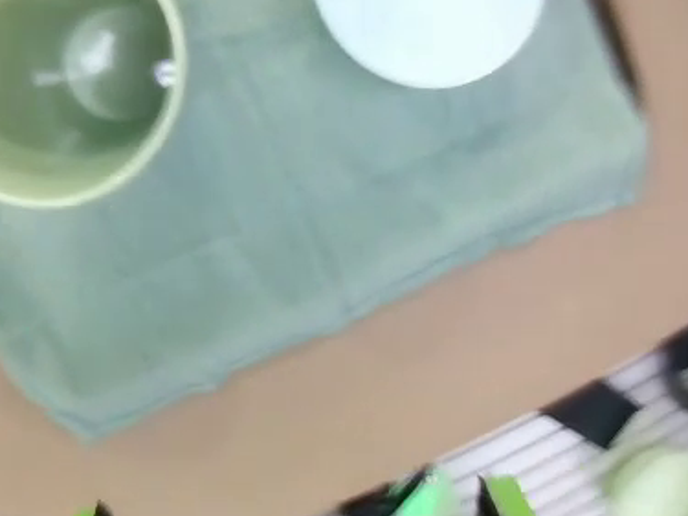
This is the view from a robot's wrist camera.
Along the camera's viewing axis, the surface at column 188, row 201 is 35.3 centimeters out.
The camera sees the surface at column 606, row 351 at a depth of 44.0 centimeters.
The surface at column 349, row 234 lies at roughly 36.6 centimeters from the camera.
From the lens, the surface at column 312, row 234 is about 36.5 centimeters away.
The distance of the surface at column 312, row 234 from the surface at column 188, row 201 is about 7.1 centimeters.
The camera sees the surface at column 676, row 395 at a depth of 64.9 centimeters.
Along the camera's viewing axis, the surface at column 94, row 54 is 31.9 centimeters out.
The surface at column 488, row 313 has a depth from the camera of 41.4 centimeters.
